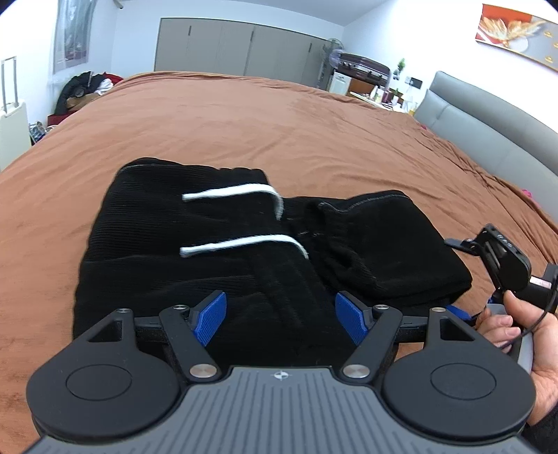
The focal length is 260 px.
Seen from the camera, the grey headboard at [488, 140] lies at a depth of 116 centimetres.
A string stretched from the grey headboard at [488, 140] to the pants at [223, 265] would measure 175 centimetres.
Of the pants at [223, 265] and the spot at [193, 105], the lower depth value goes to the pants at [223, 265].
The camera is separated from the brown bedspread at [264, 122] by 68 centimetres.
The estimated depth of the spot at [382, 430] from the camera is 5 centimetres.
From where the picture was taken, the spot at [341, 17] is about 282 centimetres away.
